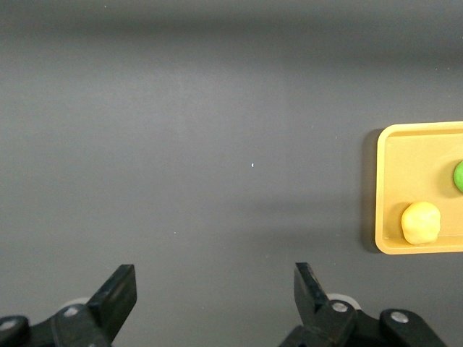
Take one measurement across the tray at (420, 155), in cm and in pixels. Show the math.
Actual size ~ 26.1 cm
Edges: (419, 123), (419, 252)
Apparent size = 252 - 123 = 129 px
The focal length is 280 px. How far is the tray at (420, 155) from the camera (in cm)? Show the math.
Depth = focal length * actual size / apparent size = 280 * 26.1 / 129 = 56.7 cm
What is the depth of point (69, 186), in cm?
58.6
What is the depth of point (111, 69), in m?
0.553
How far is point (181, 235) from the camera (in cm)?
59.7
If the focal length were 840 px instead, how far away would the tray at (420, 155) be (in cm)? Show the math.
Depth = focal length * actual size / apparent size = 840 * 26.1 / 129 = 170.0 cm
